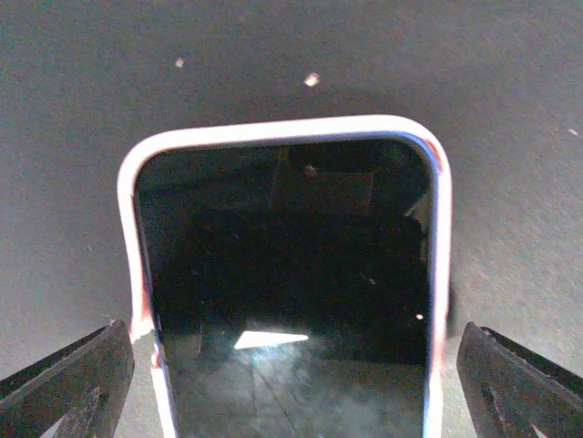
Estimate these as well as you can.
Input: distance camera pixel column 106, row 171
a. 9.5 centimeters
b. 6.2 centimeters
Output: a
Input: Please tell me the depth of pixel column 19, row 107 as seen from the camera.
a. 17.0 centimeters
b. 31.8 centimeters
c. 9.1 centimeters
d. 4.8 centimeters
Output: c
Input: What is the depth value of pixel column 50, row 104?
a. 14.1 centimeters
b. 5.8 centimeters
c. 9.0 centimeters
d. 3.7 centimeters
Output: c
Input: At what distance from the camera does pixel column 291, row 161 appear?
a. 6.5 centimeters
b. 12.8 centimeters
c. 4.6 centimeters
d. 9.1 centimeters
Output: d
